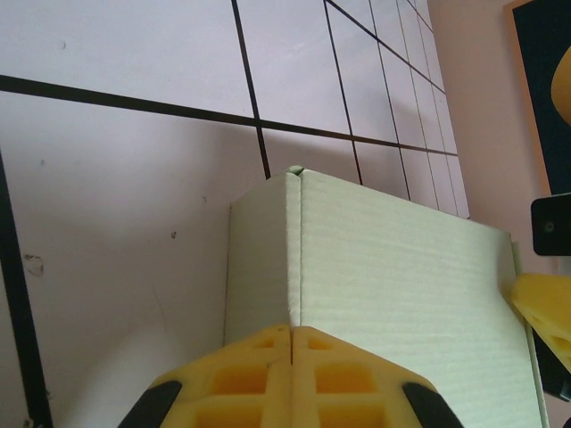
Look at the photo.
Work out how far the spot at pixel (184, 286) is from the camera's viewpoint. 115 millimeters
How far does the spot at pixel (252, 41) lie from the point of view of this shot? 167 millimeters
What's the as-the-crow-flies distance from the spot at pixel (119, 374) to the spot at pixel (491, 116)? 655 millimeters
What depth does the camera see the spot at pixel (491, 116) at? 580 millimeters
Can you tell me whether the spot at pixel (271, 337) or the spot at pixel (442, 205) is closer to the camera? the spot at pixel (271, 337)
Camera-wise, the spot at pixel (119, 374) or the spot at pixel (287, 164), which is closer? the spot at pixel (119, 374)
